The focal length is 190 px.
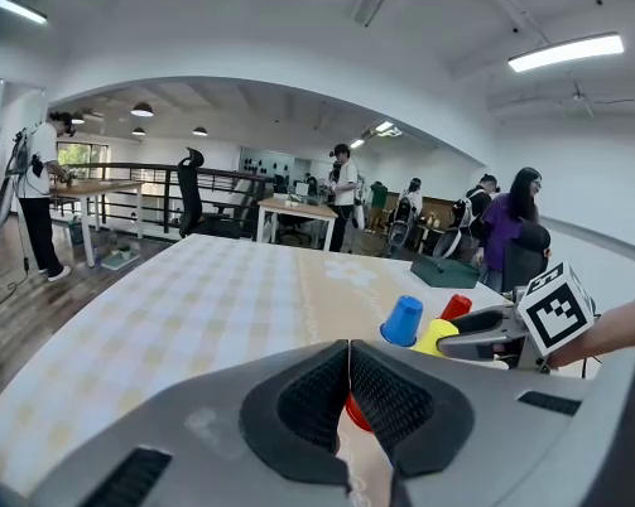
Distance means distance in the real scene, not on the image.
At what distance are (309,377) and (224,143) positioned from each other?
5620mm

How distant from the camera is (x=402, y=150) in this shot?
4.356 meters

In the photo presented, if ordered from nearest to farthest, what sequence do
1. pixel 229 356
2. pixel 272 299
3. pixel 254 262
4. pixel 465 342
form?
pixel 465 342
pixel 229 356
pixel 272 299
pixel 254 262

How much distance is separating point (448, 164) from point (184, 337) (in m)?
4.503

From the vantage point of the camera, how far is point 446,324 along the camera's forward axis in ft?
0.783

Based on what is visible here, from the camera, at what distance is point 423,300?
0.464 meters

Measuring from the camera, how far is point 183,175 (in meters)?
1.384

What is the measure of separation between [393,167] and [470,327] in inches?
209.58

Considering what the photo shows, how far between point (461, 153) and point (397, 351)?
11.238ft

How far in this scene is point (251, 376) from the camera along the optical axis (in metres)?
0.067

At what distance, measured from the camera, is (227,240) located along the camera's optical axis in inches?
25.70

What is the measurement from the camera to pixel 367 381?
8.4 cm

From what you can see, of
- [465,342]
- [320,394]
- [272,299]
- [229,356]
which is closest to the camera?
[320,394]

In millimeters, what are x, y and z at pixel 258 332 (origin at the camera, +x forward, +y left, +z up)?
(290, 96, -125)

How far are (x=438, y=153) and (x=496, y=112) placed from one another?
1609 millimetres

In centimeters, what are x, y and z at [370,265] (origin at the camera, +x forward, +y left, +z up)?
(66.2, -19.0, -4.4)

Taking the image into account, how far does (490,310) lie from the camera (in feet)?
0.694

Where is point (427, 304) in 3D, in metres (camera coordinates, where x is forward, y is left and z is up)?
(0.448, -0.292, -0.142)

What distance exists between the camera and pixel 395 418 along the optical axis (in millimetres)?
61

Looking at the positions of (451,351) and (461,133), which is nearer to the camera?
(451,351)

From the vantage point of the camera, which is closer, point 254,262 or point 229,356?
point 229,356

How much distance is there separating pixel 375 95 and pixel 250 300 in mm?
2664

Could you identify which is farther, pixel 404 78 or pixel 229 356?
pixel 404 78
